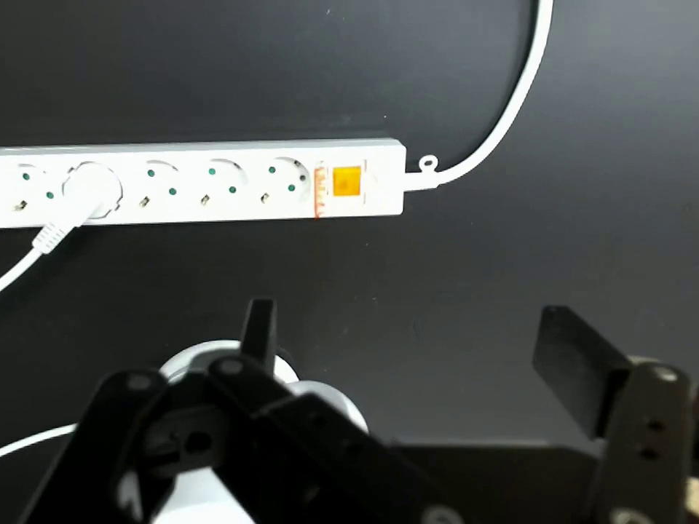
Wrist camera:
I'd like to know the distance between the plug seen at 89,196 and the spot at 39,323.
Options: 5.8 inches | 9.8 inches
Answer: 5.8 inches
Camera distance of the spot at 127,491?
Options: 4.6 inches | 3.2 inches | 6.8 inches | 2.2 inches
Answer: 3.2 inches
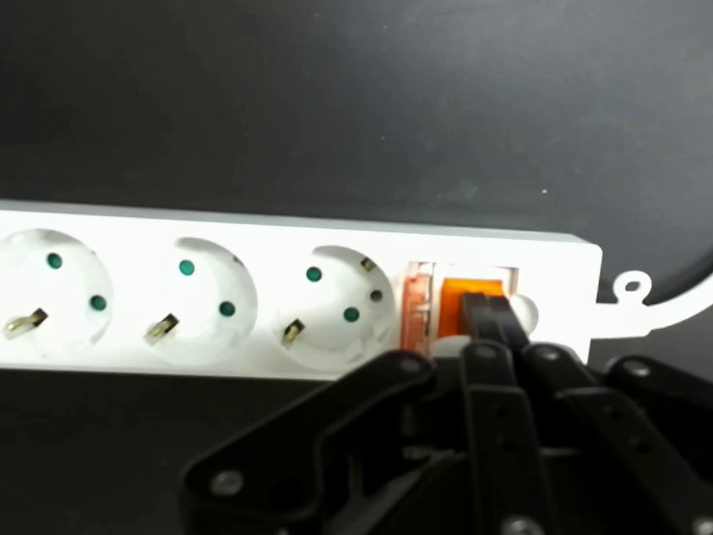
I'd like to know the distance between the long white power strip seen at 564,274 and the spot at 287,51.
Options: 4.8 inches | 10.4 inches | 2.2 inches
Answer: 4.8 inches
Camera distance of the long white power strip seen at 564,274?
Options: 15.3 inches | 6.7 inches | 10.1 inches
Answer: 6.7 inches
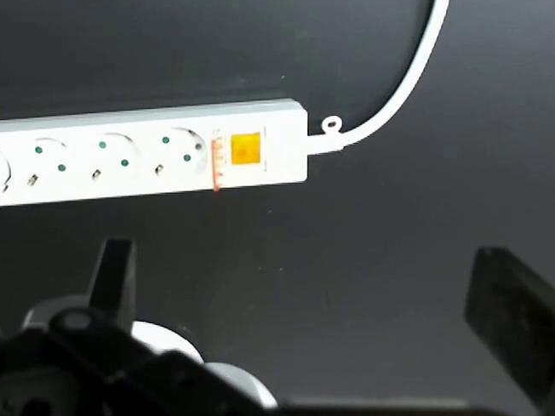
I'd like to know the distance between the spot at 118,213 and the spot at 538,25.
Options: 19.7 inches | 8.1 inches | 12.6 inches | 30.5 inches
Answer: 12.6 inches
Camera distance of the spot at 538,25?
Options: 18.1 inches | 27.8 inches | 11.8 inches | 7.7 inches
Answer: 18.1 inches
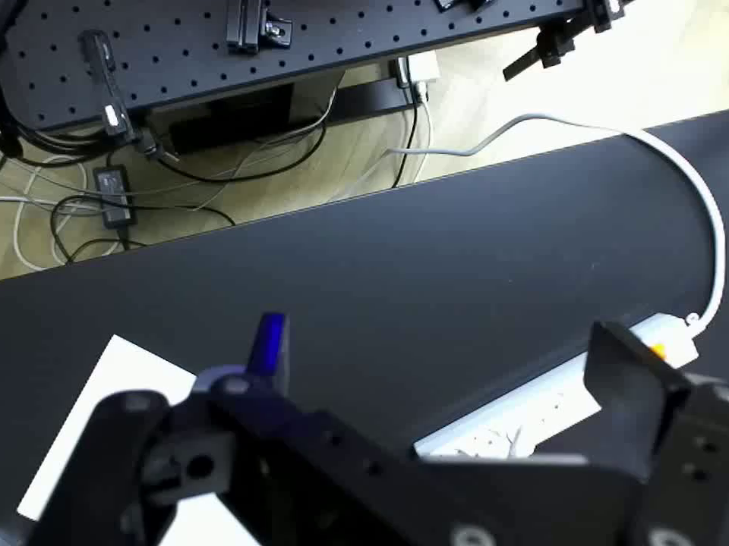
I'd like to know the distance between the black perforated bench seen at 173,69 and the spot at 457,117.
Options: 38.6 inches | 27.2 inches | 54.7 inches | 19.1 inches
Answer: 38.6 inches
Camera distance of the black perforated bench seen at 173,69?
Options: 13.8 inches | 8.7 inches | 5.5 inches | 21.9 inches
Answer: 21.9 inches
